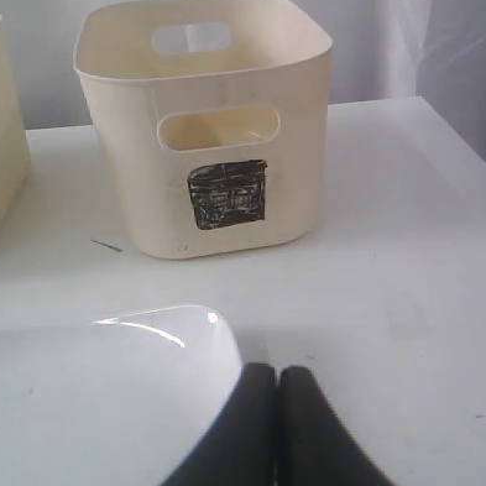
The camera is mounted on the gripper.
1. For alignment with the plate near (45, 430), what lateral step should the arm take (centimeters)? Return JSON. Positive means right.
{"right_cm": -12.2}
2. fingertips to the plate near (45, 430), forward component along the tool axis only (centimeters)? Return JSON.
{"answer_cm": 17.4}
